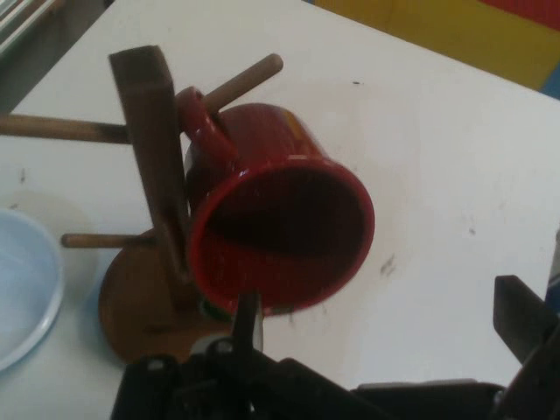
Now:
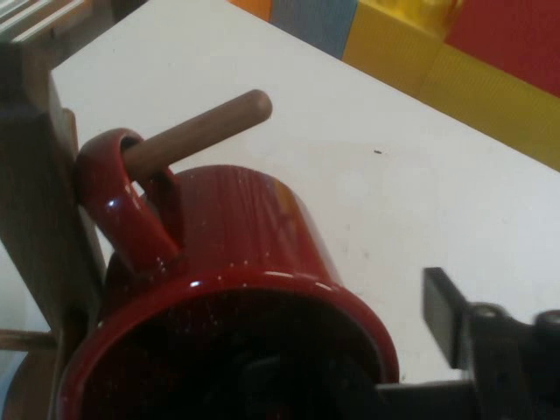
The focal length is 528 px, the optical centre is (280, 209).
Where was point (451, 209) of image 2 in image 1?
[420, 124]
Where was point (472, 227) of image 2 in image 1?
[438, 136]
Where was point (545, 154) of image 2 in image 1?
[506, 66]
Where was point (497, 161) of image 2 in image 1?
[456, 78]
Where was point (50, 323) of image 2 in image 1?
[153, 219]
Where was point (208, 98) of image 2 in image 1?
[206, 54]
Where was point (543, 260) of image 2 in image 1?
[498, 155]
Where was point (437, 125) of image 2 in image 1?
[404, 54]
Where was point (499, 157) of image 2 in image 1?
[457, 74]
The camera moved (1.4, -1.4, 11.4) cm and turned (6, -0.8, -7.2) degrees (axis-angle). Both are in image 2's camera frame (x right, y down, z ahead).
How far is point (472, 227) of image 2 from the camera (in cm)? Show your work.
In image 1: (438, 136)
Lens distortion: small
Without the rotation = (438, 136) rotated by (-6, 0.8, 7.2) degrees = (449, 212)
Shift in x = 449 - 472 = -23 px
Pixels from centre = 449 - 280 = 169 px
Depth = (focal length * move right - pixels from centre * move ahead) / shift = (528 * 1.4 - 169 * 11.4) / (-23) = (739.2 - 1926.6) / (-23) = -1187.4 / (-23) = 51.6 cm
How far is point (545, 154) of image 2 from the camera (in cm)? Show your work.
In image 1: (506, 66)
Lens distortion: small
Without the rotation = (506, 66) rotated by (-6, 0.8, 7.2) degrees = (523, 152)
Shift in x = 523 - 545 = -22 px
Pixels from centre = 523 - 280 = 243 px
Depth = (focal length * move right - pixels from centre * move ahead) / shift = (528 * 1.4 - 243 * 11.4) / (-22) = (739.2 - 2770.2) / (-22) = -2031 / (-22) = 92.3 cm
